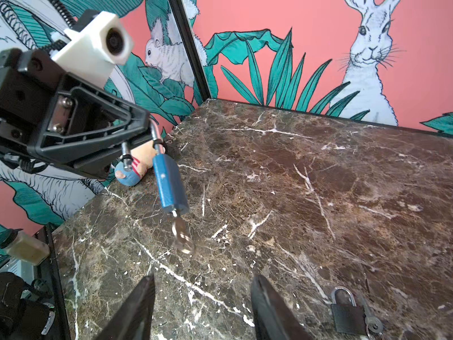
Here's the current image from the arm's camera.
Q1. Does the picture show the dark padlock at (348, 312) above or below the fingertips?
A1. In the picture, the dark padlock at (348, 312) is below the fingertips.

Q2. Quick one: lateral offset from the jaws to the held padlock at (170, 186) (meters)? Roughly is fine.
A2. It's 0.02 meters to the left.

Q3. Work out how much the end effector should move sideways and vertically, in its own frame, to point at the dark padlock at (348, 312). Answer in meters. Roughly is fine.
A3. You'd move 0.19 meters to the right and 0.16 meters down.

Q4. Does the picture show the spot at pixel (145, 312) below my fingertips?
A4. Yes.

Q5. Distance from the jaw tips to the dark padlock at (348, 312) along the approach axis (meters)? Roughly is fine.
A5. That'd be 0.08 meters.

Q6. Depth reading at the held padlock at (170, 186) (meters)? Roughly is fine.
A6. The depth is 0.12 meters.

